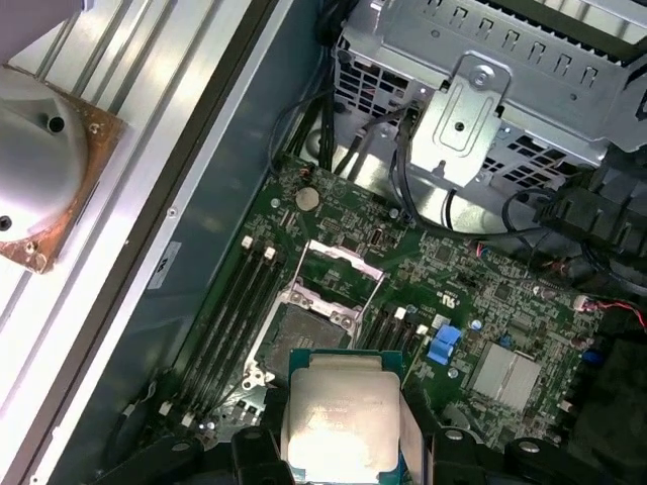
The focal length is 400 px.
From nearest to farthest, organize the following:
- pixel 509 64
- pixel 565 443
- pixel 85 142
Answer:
pixel 509 64
pixel 565 443
pixel 85 142

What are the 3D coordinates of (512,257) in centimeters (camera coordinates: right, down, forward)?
(16.5, 0.9, 34.5)

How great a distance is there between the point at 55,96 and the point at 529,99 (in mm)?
377

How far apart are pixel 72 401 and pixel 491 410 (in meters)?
0.30

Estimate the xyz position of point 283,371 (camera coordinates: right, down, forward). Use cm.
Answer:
(-3.1, 10.2, 32.8)

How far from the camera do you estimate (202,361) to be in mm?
330

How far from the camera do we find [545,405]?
1.069 feet

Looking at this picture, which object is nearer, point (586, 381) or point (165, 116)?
point (586, 381)

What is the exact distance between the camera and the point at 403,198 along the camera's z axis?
0.976 feet

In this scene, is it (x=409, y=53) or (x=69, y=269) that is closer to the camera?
(x=409, y=53)

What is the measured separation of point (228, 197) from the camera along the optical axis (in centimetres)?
27.5

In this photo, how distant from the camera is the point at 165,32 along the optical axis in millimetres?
377

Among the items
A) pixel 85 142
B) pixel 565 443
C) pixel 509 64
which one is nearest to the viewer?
pixel 509 64

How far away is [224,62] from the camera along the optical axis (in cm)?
19.5

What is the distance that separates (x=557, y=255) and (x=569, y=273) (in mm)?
17

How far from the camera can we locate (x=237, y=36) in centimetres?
19.5

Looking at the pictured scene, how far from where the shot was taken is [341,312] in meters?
0.33

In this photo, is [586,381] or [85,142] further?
[85,142]

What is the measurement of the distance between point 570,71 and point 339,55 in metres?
0.15

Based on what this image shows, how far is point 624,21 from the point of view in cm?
35.9

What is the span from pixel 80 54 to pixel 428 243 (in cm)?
36.8

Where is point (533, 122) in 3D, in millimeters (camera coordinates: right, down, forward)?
(140, -82, 263)

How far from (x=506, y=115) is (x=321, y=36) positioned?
14.4 centimetres
